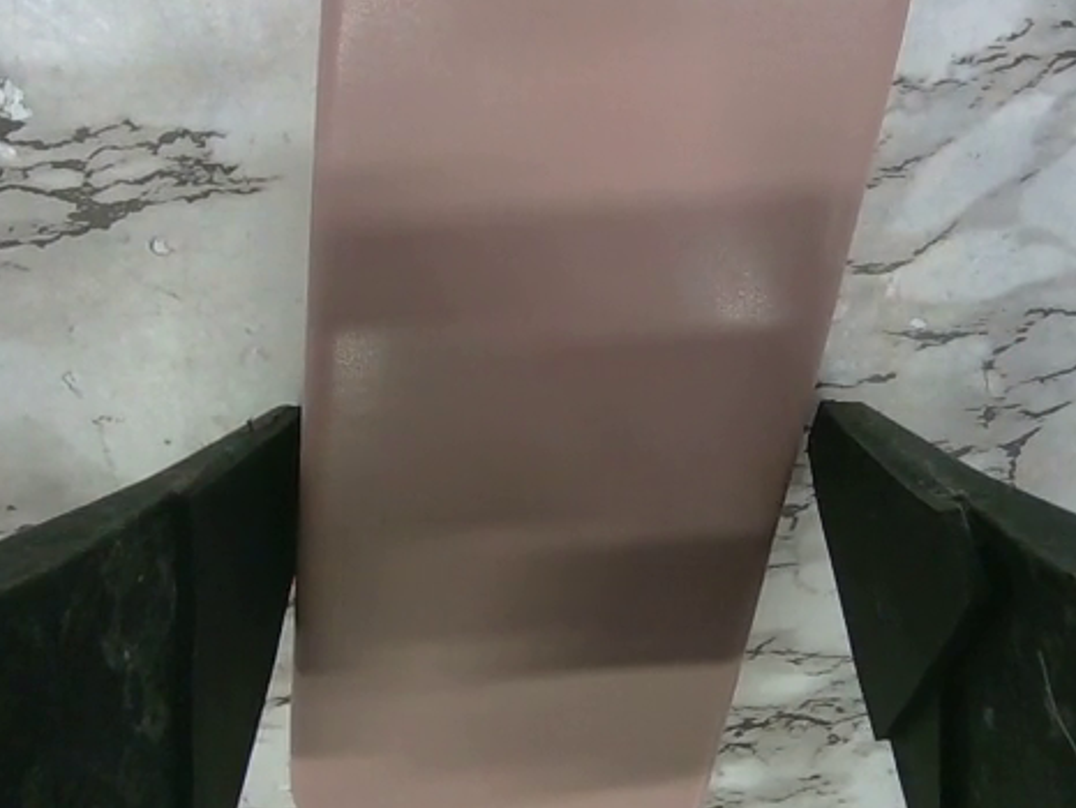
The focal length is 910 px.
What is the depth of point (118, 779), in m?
0.087
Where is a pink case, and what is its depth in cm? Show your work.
Location: (589, 282)
Endpoints: (309, 293), (816, 372)
Size in pixels = √((816 - 309)² + (372 - 293)²) = 513 px
Real size ≈ 7.0 cm
Depth = focal length × real size / size in pixels = 910 × 7.0 / 513 = 12.4 cm
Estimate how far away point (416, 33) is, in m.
0.106
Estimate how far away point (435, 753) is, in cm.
14.2
